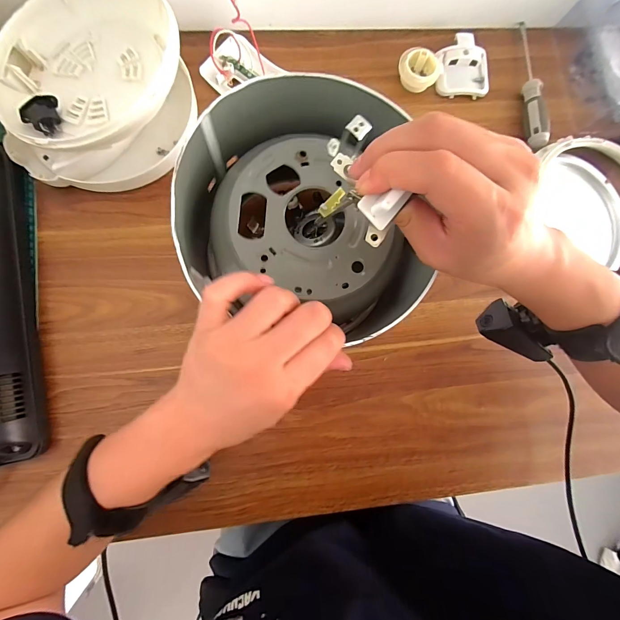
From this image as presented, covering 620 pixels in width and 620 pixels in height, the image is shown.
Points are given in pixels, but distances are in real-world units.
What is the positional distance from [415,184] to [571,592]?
0.288m

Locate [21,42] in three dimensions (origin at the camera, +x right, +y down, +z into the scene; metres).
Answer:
(-0.315, -0.292, 0.345)

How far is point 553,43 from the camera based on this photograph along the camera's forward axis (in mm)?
463

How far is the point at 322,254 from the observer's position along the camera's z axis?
0.253 meters

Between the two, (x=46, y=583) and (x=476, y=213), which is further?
(x=46, y=583)

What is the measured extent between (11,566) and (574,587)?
405 mm

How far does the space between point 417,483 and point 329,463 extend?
10.4 cm

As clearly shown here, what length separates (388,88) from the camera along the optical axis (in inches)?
16.48

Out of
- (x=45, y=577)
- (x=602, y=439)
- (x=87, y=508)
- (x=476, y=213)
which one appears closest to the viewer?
(x=476, y=213)

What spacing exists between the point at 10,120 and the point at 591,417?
75.6 cm

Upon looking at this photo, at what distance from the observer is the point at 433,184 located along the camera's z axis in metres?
0.147

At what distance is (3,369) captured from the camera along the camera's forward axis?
33.5 cm

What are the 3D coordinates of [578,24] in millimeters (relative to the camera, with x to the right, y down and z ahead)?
(382, -405, 448)

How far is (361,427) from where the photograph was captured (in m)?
0.366

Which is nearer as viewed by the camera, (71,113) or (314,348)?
(314,348)

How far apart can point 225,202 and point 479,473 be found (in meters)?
0.400

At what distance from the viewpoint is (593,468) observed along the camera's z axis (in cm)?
40.8

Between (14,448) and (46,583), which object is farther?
(14,448)

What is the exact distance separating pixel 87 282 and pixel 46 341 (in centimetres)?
7.8

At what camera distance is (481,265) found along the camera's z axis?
7.35 inches

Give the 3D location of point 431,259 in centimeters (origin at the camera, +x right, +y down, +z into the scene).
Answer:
(7.8, -3.3, 20.3)

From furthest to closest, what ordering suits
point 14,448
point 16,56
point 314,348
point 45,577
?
1. point 16,56
2. point 14,448
3. point 45,577
4. point 314,348

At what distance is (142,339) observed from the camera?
1.180ft
